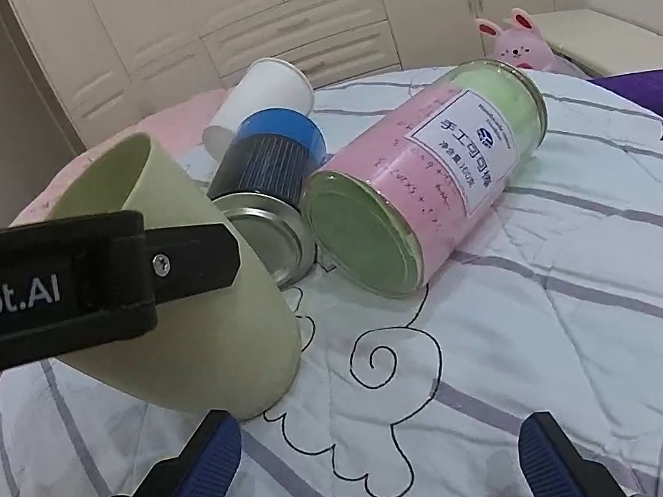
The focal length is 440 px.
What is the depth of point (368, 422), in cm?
15.8
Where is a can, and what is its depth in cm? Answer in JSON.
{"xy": [395, 201], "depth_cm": 15.6}
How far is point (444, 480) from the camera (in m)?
0.13
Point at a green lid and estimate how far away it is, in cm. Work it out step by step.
Position in the image: (355, 224)
Endpoints: (313, 176), (412, 292)
Size in pixels = √((412 - 313)² + (292 - 176)²) = 153 px
Physical size ≈ 6.3 cm
Depth = focal length · physical size / size in pixels = 440 · 6.3 / 153 = 18.1 cm
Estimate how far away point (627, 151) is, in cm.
22.6
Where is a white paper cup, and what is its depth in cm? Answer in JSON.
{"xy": [272, 82], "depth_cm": 32.8}
